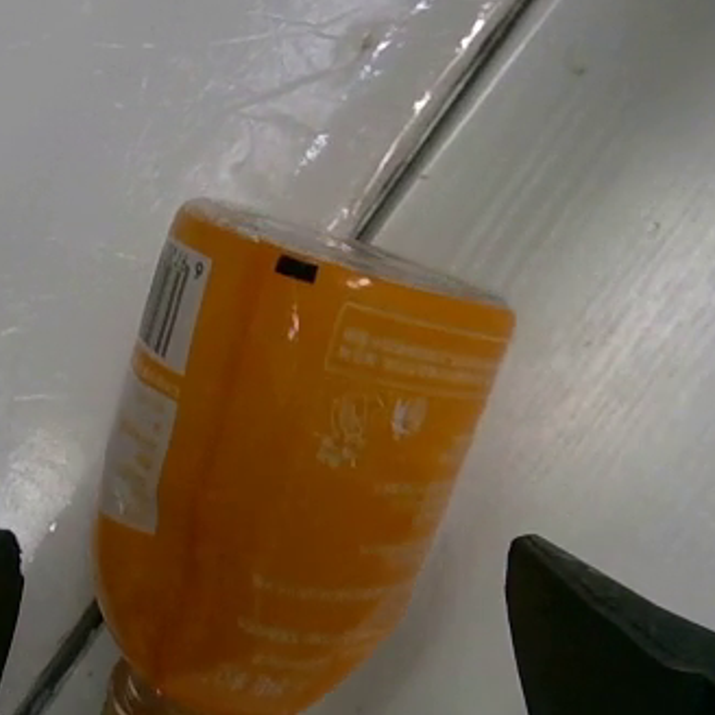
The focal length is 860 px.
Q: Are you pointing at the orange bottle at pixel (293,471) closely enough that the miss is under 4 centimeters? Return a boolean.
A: True
